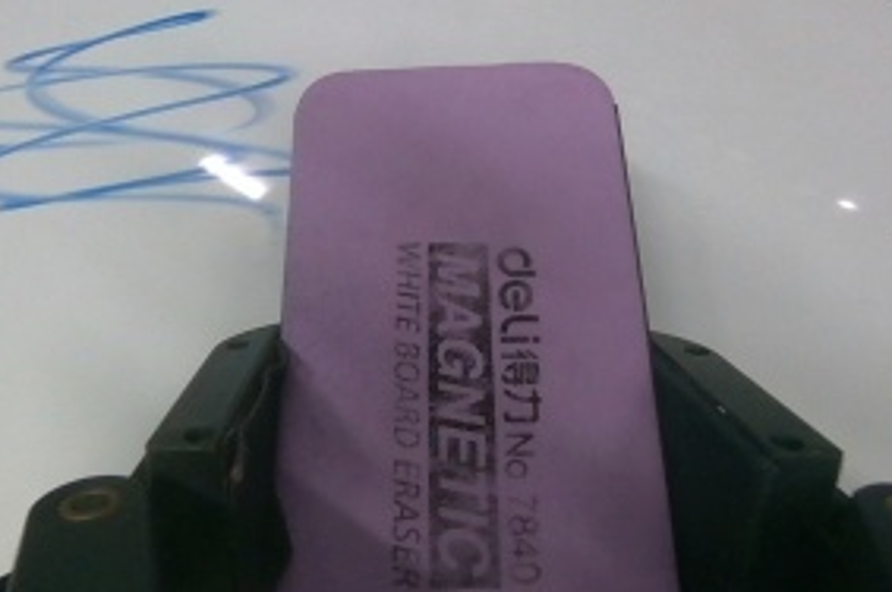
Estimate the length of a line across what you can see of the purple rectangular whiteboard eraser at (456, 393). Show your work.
Actual size ≈ 4.6 cm
Endpoints: (285, 393), (650, 393)
Size in the image = 650 - 285 = 365 px
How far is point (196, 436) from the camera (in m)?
0.070
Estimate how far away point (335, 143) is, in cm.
9.9
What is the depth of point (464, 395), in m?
0.085
